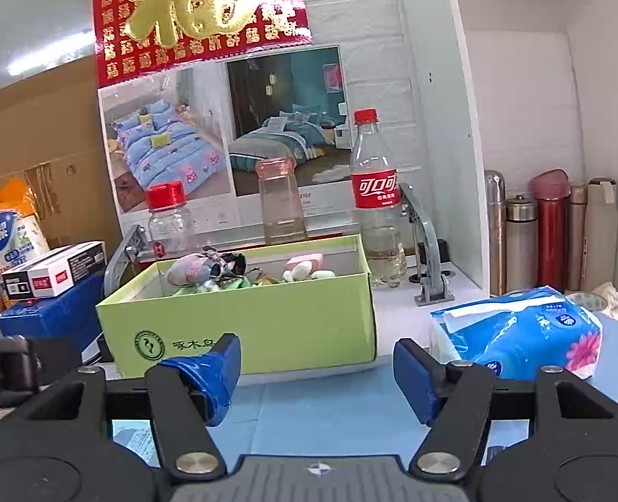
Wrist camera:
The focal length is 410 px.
Question: What's the z-distance of the blue tissue pack at (x=518, y=330) from the camera in centimeters? Reply in plain English.
Answer: I'd say 28.6 cm.

Question: Depth reading at the green cardboard box at (x=253, y=319) in centimeters? Reply in plain English.
Answer: Somewhere near 36.8 cm.

Question: How far away does the surface at (x=489, y=63) sit from the point where this was shot in centimeters? Reply in plain English.
Answer: Maybe 60.5 cm.

Question: The surface at (x=553, y=163) — depth in centimeters? Reply in plain English.
Answer: Roughly 64.4 cm from the viewpoint.

Question: In three-dimensional space, how far apart are the surface at (x=553, y=163) and the surface at (x=251, y=128) in centimeters? Reply in plain English.
Answer: Around 53.6 cm.

Question: Could you estimate how far the surface at (x=459, y=234) is from the camera in centimeters? Reply in plain English.
Answer: Roughly 55.8 cm from the viewpoint.

